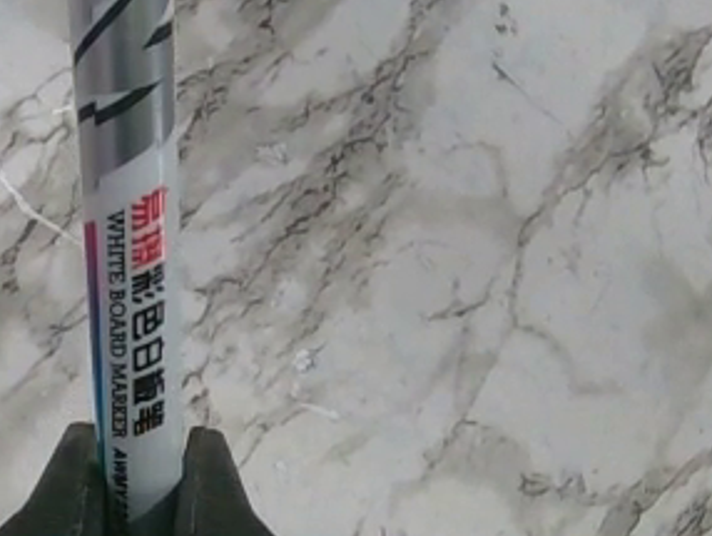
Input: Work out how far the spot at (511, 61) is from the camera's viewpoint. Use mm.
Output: 378
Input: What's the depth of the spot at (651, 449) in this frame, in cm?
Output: 39.2
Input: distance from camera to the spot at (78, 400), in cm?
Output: 28.4
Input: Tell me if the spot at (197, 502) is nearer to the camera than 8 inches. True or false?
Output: true
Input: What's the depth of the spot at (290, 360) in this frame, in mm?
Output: 320
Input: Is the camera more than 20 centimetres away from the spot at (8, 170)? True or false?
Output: true
